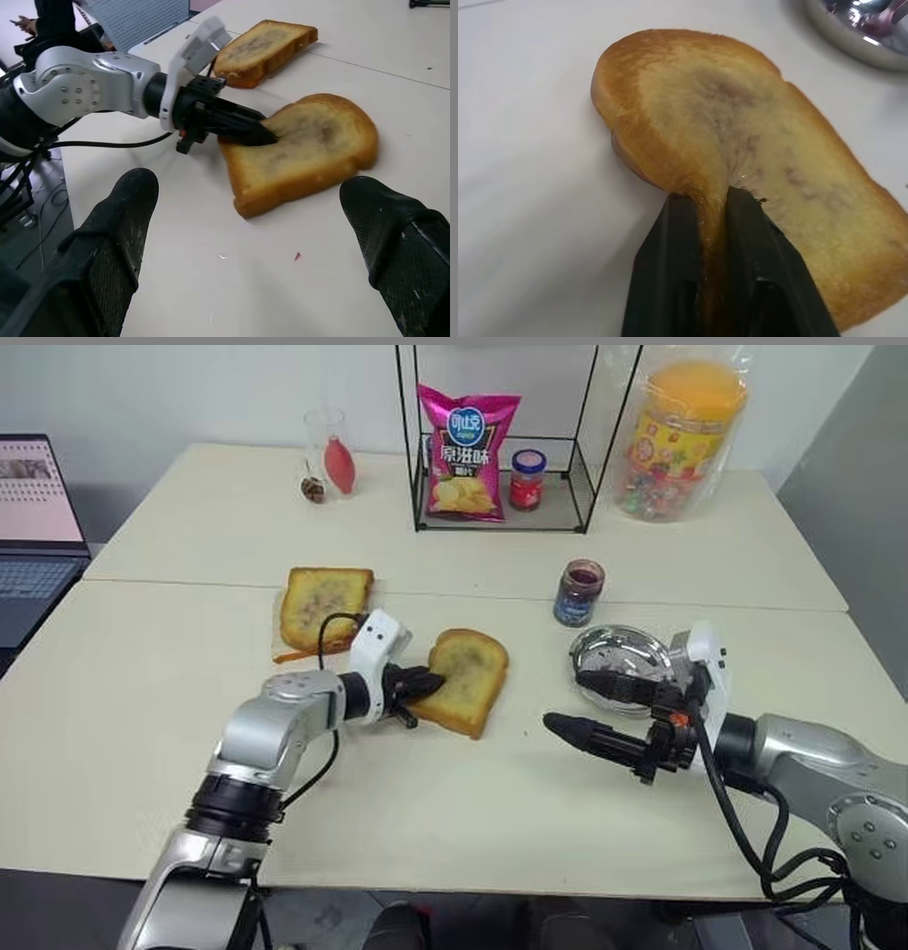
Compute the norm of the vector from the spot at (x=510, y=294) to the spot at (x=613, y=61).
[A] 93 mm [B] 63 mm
A
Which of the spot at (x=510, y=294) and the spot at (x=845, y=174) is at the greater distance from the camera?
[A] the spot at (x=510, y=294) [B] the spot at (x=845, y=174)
B
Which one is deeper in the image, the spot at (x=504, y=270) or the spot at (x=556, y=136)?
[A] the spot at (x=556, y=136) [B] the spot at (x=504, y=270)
A
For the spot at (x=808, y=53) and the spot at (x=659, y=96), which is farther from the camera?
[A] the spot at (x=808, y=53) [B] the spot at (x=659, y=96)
A
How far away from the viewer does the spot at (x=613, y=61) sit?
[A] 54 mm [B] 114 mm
B
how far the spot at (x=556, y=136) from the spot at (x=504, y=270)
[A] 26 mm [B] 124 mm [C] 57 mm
C
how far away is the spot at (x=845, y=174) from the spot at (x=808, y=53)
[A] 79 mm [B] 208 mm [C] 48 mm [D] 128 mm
D
